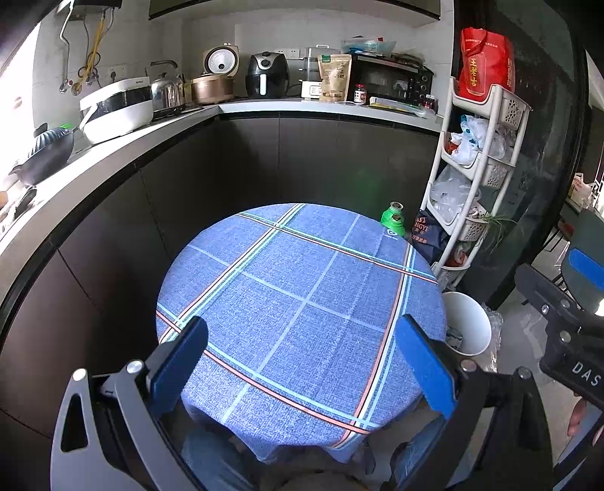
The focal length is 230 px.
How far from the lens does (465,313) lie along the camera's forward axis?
53.2 centimetres

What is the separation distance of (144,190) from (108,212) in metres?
0.161

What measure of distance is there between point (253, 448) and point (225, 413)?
0.230 feet

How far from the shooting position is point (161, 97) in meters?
0.810

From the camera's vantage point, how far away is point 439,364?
6.9 cm

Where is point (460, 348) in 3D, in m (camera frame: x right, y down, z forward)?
(0.481, 0.295, 0.540)

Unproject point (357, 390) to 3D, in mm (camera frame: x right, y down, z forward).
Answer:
(76, 195, 276)

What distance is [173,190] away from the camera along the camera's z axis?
2.319ft

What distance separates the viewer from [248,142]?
3.667 feet

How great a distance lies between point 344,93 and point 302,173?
52.5cm

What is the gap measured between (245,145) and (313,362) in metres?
1.136

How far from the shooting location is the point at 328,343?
1.108ft

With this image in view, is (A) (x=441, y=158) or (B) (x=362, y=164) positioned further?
(B) (x=362, y=164)

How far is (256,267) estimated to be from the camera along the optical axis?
45.9 cm

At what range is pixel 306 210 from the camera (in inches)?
24.42

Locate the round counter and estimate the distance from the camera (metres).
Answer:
(302, 287), 0.424 metres

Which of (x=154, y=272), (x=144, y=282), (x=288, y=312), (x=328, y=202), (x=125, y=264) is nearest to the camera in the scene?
(x=288, y=312)
